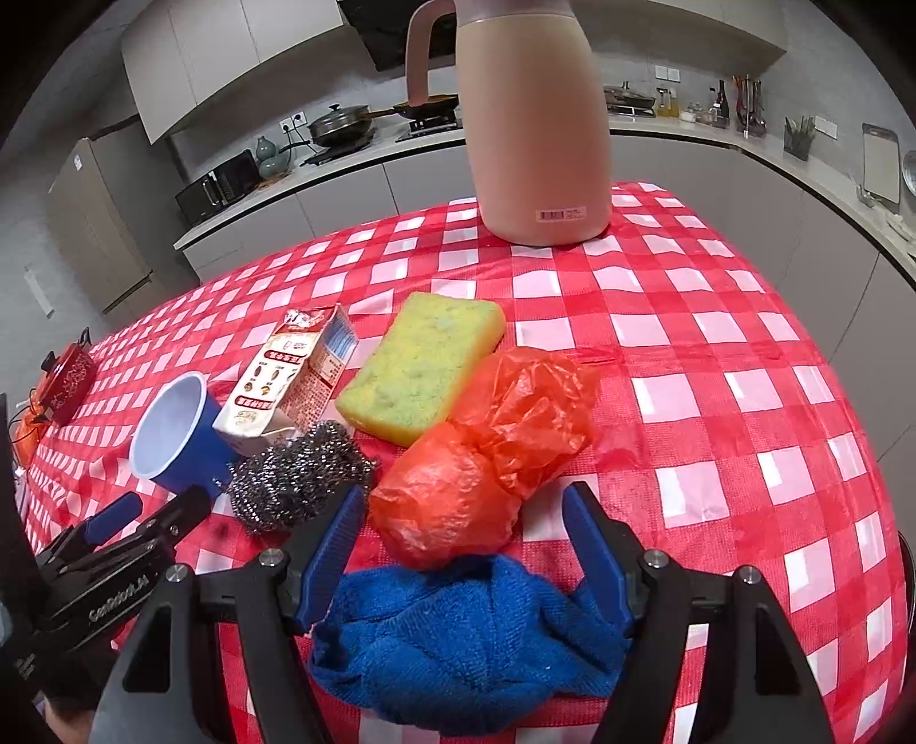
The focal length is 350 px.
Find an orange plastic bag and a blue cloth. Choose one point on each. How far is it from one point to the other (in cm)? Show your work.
Orange plastic bag: pixel (487, 458), depth ≈ 10.8 cm
Blue cloth: pixel (470, 636), depth ≈ 8.8 cm
Difference in the image plane ≈ 5.3 cm
Depth difference = 10.8 - 8.8 = 2.0 cm
Straight-line distance = sqrt(difference in the image plane^2 + depth difference^2) = sqrt(5.3^2 + 2.0^2) = 5.7 cm
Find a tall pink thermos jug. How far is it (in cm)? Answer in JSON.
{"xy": [536, 121], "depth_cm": 19.3}
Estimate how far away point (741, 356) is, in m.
0.17
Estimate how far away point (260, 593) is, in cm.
6.0
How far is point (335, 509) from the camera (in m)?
0.10
